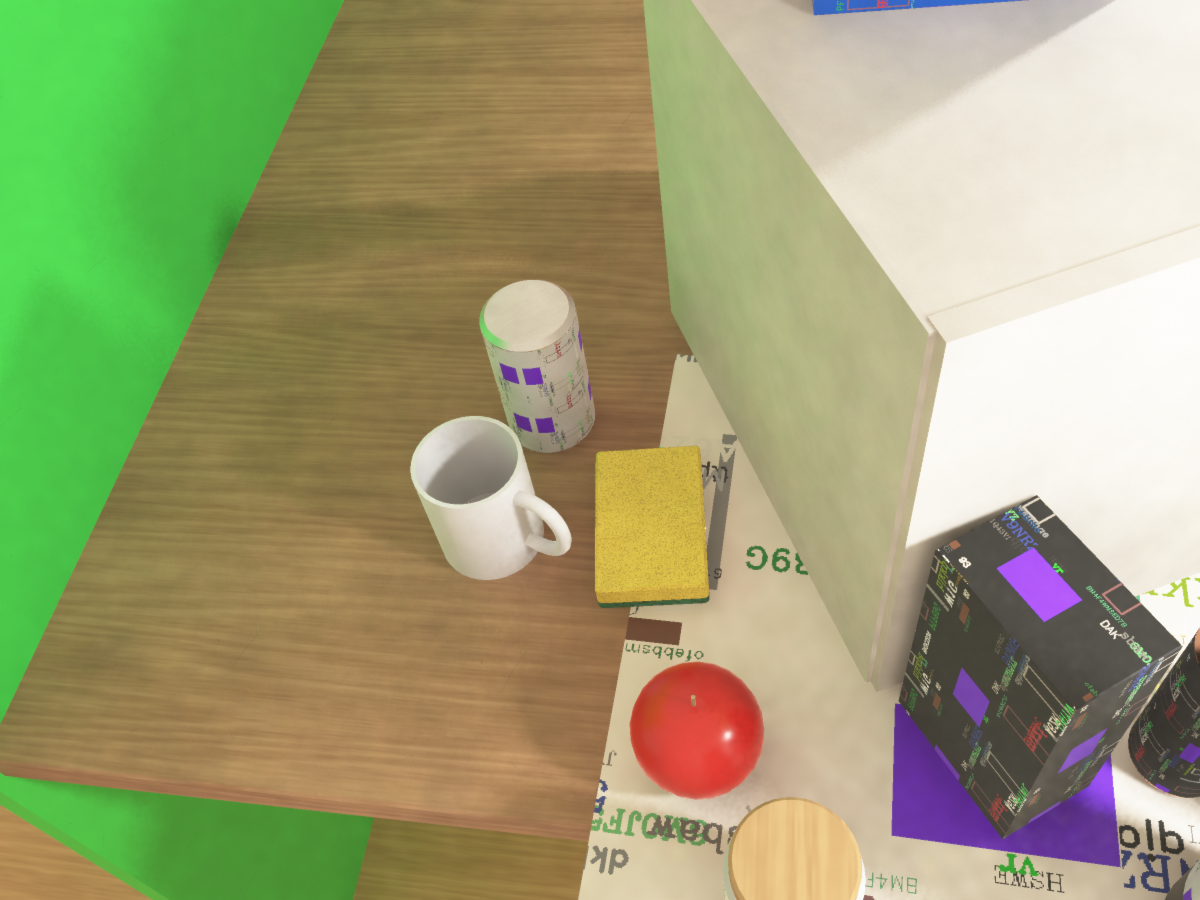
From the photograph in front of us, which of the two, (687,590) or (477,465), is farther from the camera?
(477,465)

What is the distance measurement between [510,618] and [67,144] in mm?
458

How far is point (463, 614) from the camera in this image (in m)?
0.76

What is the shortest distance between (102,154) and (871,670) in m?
0.66

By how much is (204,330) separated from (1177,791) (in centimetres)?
79.3

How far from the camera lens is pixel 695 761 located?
0.62 metres

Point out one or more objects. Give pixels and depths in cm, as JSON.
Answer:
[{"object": "can", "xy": [539, 364], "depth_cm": 75.2}, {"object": "sponge", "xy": [650, 528], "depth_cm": 75.8}]

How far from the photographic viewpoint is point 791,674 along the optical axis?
0.71m

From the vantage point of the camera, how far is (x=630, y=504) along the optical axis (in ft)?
2.53

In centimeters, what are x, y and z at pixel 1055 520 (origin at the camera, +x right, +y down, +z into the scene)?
(22.3, 3.4, 54.9)

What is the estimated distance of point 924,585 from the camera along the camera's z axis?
601 mm

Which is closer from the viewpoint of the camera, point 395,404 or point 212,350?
point 395,404

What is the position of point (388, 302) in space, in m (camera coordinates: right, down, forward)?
(-0.179, -0.125, 0.950)

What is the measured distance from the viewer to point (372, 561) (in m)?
0.80

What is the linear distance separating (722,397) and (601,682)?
234 millimetres

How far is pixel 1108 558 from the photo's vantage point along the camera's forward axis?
2.145ft

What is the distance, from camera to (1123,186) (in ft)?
1.57
